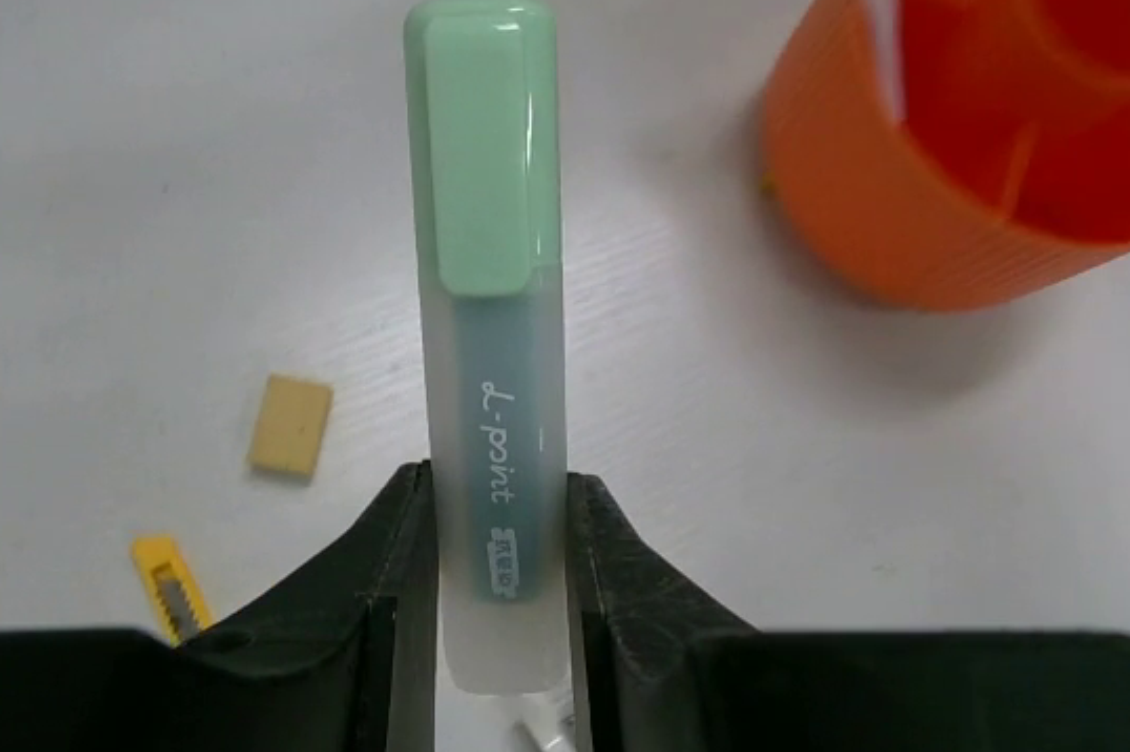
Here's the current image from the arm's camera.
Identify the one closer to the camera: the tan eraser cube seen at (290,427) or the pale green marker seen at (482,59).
the pale green marker
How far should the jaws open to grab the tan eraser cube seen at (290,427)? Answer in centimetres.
about 2.3 cm
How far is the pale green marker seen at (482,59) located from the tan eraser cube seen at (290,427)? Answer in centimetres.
about 19.3 cm
